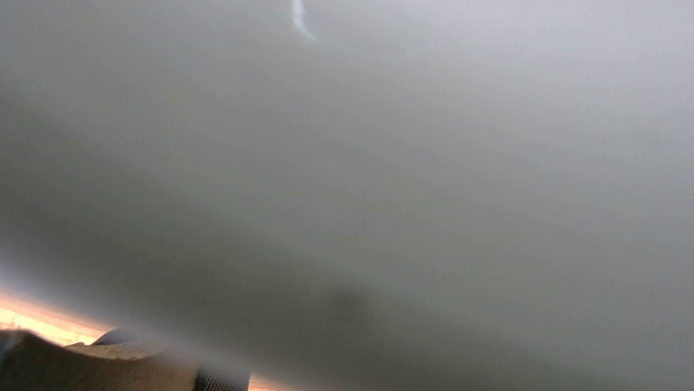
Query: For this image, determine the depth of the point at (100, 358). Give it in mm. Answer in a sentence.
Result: In this image, the depth of the point at (100, 358) is roughly 40 mm.
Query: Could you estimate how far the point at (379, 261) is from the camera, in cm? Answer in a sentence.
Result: The depth of the point at (379, 261) is 15.5 cm.
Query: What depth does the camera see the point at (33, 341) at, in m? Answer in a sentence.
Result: The range from the camera to the point at (33, 341) is 0.034 m.
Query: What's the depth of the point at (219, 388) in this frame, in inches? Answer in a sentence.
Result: From where the picture was taken, the point at (219, 388) is about 3.3 in away.
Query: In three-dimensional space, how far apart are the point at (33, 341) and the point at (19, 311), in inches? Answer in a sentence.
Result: A straight line from the point at (33, 341) to the point at (19, 311) would be 8.1 in long.
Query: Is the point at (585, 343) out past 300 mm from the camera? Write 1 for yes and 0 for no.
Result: 0
